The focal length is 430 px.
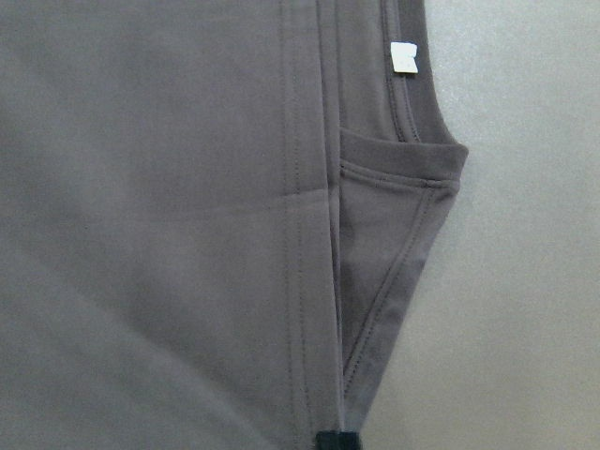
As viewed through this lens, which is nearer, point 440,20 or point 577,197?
point 577,197

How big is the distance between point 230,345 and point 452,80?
0.170 metres

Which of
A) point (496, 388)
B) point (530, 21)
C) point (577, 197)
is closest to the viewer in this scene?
point (496, 388)

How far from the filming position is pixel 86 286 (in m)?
0.198

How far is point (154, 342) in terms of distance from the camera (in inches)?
7.43

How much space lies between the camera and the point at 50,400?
184 mm

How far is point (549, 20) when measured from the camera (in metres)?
0.230

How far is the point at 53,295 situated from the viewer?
198mm

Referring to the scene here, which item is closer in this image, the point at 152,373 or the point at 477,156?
the point at 152,373

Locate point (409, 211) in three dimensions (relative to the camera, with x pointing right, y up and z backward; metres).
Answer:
(0.050, 0.006, -0.200)

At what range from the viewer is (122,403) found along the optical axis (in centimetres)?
18.2

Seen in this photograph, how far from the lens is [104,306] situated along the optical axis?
0.639 feet

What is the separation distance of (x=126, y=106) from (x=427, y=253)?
0.169 m

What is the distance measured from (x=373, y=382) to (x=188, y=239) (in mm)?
103

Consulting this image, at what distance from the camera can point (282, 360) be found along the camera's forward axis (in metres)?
0.184

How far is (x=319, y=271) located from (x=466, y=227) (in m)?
0.070

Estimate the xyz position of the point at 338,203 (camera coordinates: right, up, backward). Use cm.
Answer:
(1.8, 0.9, -20.4)

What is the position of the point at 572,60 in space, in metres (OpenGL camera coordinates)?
(0.139, 0.084, -0.222)

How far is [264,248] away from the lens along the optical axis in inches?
7.83

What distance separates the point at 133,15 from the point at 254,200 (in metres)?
0.134

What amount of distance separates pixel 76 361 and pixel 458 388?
0.163 metres

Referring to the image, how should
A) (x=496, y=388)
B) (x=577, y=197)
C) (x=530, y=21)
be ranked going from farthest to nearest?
1. (x=530, y=21)
2. (x=577, y=197)
3. (x=496, y=388)

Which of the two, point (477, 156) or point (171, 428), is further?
point (477, 156)
